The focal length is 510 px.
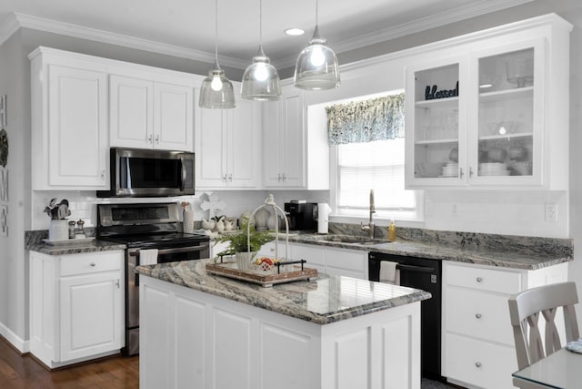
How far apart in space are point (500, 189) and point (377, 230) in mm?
1413

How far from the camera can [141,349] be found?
3.04 meters

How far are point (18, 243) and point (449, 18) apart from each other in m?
4.01

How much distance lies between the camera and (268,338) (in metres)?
2.20

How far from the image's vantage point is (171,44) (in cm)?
498

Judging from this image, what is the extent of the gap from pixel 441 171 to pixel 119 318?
280cm

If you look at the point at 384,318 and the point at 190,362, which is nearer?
the point at 384,318

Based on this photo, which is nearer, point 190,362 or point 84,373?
point 190,362

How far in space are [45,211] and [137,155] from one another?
88 centimetres

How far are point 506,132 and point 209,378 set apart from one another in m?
2.48

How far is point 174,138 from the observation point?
4734 mm

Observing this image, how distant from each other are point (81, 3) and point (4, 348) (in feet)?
9.66

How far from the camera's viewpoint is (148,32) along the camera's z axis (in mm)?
4586

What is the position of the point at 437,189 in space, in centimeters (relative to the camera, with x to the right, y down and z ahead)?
(111, -4, 385)

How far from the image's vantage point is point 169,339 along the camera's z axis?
281 cm

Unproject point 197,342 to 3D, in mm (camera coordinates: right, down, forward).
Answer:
(-479, 762, 2611)

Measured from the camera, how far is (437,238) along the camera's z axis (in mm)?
4160

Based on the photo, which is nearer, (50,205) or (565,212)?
(565,212)

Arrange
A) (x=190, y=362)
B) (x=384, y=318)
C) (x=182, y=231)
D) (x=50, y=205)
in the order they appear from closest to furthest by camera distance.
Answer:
(x=384, y=318), (x=190, y=362), (x=50, y=205), (x=182, y=231)

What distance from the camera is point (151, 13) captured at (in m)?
4.07

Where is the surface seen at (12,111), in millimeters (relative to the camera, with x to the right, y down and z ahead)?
(-2417, -718, 4406)

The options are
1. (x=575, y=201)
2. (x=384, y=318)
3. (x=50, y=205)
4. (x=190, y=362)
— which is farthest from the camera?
(x=50, y=205)

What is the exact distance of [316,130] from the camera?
16.7ft
